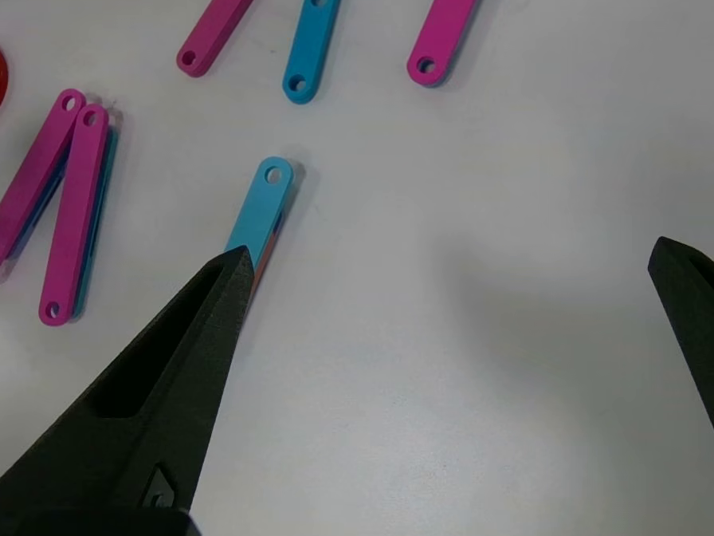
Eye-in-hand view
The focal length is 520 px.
Are the camera and the spot at column 145, row 482 separated by more than 4 cm?
A) Yes
B) No
A
Which one is deeper in the image, the spot at column 326, row 453 or the spot at column 53, row 279?
A) the spot at column 53, row 279
B) the spot at column 326, row 453
A
how far the spot at column 194, row 255 from the spot at column 53, row 279
A) 8 cm
B) 17 cm
A
is the spot at column 632, row 419 more distant from the lens than the spot at column 194, row 255
A) Yes
B) No
B
Let me know the depth of the spot at column 457, row 250.
A) 14 cm
B) 25 cm
C) 46 cm
B
please estimate depth for the spot at column 84, row 93
A) 62 cm
B) 33 cm
B
Quick check: how far is the spot at column 84, row 93 from the spot at column 145, row 482?
A) 12 cm
B) 7 cm
C) 31 cm
D) 19 cm
C
